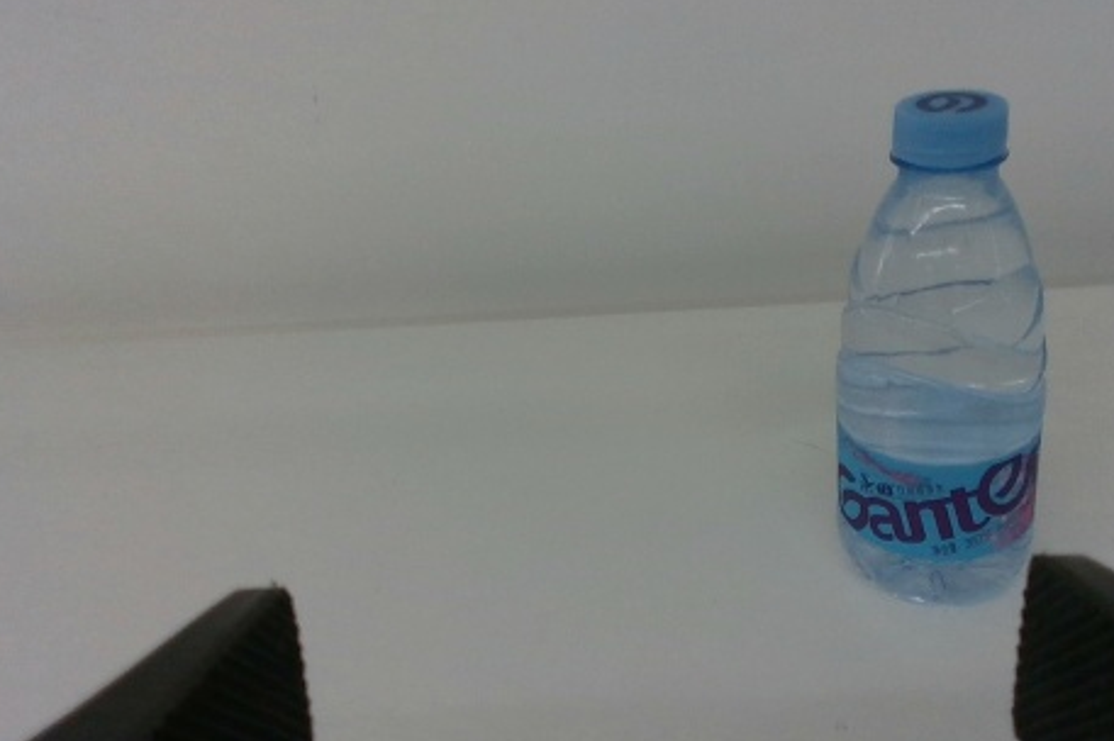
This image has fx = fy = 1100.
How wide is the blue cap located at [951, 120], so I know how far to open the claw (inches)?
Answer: 1.2 inches, roughly.
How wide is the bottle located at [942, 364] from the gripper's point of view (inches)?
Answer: My estimate is 2.3 inches.
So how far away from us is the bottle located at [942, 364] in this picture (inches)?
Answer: It's 12.9 inches away.
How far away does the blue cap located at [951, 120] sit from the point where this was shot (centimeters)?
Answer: Maybe 30.7 centimeters.
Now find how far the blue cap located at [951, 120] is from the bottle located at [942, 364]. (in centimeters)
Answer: About 7.0 centimeters apart.
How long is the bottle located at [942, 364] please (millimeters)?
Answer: It comes to about 159 millimeters.
